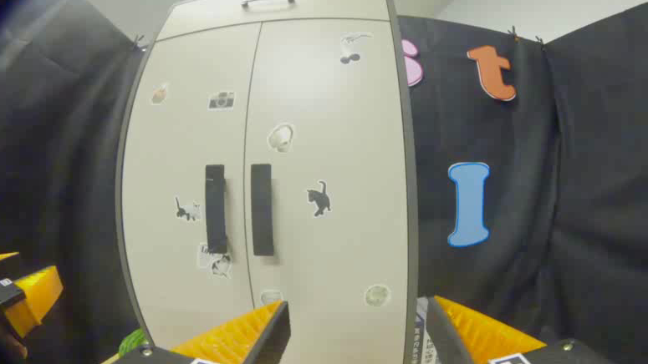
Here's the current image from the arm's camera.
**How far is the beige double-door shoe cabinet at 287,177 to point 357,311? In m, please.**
It comes to 0.267 metres.

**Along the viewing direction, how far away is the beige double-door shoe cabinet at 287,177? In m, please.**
The camera is 0.404 metres from the beige double-door shoe cabinet at 287,177.

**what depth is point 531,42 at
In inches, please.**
Point 531,42 sits about 28.7 inches away.

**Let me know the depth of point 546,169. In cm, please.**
About 69.2 centimetres from the camera.

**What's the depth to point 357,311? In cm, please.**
The depth is 38.1 centimetres.

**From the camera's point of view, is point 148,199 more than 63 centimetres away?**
Nope.

